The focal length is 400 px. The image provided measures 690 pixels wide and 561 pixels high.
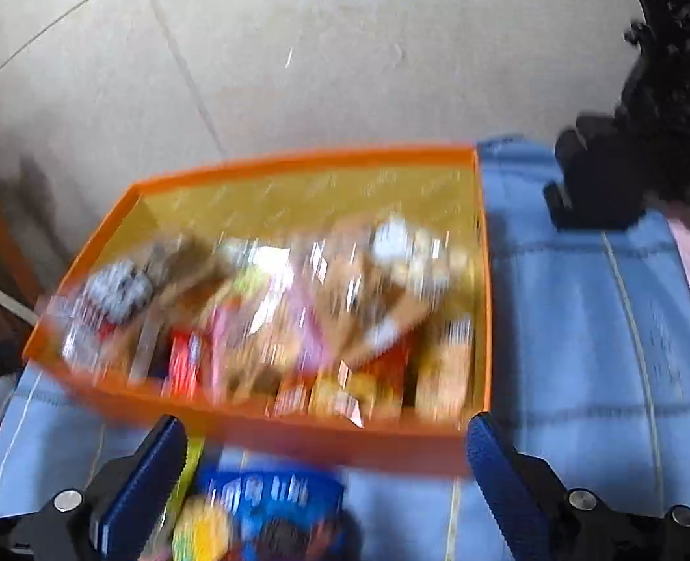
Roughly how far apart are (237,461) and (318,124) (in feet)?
1.154

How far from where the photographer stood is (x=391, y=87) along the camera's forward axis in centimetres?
38.0

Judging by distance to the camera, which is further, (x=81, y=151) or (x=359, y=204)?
(x=81, y=151)

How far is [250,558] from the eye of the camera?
183 mm

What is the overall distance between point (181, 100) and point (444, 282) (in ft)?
1.237

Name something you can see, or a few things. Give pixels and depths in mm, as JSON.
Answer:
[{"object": "blue cloth", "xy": [572, 336], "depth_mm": 286}, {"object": "loose snacks", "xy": [261, 544], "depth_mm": 186}]

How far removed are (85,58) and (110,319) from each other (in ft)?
1.231

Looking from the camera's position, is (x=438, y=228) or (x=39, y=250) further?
(x=39, y=250)

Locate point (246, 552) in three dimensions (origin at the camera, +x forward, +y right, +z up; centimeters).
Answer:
(18.5, -5.5, -15.5)

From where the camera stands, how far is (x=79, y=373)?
21.4 centimetres

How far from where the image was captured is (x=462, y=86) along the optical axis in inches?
14.33

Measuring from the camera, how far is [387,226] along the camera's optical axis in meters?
0.251

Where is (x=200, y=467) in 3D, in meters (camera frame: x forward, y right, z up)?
(0.262, -0.108, -0.139)

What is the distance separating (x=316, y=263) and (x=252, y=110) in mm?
276

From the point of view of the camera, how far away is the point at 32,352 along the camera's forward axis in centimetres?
24.9

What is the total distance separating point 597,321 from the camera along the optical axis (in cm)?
28.8

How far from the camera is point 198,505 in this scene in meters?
0.242

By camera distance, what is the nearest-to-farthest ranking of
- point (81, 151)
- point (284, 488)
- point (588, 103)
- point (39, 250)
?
point (284, 488) < point (588, 103) < point (81, 151) < point (39, 250)
